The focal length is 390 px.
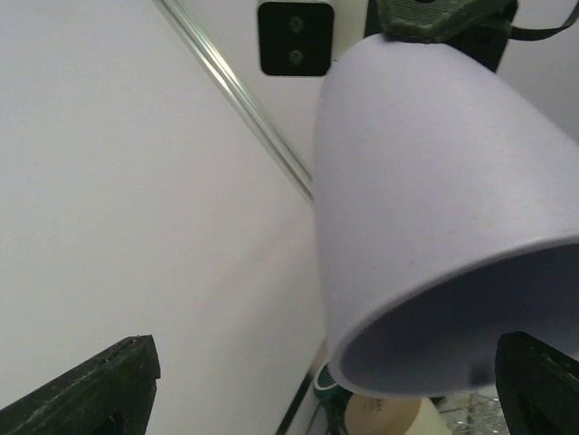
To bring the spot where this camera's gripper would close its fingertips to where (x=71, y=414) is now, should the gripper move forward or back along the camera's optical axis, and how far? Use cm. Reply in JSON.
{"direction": "back", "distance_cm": 2.7}

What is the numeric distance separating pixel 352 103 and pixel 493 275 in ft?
0.21

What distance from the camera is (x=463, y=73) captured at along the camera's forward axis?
99mm

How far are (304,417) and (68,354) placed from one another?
0.30 m

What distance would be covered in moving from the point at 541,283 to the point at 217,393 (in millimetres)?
433

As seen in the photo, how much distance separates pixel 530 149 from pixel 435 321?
0.06m

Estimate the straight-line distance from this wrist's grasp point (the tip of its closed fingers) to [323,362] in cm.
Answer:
53.1

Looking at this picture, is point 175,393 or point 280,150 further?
point 280,150

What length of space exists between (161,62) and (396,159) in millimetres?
609

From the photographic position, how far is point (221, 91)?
676 mm

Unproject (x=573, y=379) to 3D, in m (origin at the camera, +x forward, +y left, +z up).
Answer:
(0.064, -0.049, -0.028)

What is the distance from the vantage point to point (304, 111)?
0.66 meters

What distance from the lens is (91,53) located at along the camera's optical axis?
529 millimetres

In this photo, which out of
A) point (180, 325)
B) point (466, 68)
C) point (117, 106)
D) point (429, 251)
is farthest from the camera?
point (117, 106)

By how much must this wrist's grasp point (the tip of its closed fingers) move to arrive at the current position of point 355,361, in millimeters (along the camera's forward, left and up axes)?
(-2, -7, 0)

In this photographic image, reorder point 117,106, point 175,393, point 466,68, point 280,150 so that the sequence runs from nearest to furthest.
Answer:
point 466,68 < point 175,393 < point 117,106 < point 280,150

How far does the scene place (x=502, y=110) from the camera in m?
0.09

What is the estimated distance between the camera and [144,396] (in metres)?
0.09

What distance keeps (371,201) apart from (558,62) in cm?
53.9

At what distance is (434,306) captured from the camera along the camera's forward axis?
0.373ft

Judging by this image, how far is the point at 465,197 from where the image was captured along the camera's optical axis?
0.07m

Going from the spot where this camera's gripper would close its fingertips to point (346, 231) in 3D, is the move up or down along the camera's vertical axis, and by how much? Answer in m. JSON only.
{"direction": "up", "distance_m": 0.031}

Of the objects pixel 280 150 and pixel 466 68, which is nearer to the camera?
pixel 466 68

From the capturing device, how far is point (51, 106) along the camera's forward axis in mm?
463

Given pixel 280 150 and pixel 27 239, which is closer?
pixel 27 239

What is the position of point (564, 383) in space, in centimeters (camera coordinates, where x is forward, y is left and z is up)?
(6.6, -4.9, -2.9)

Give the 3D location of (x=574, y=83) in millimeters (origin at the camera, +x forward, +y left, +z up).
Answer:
(470, -364, 170)
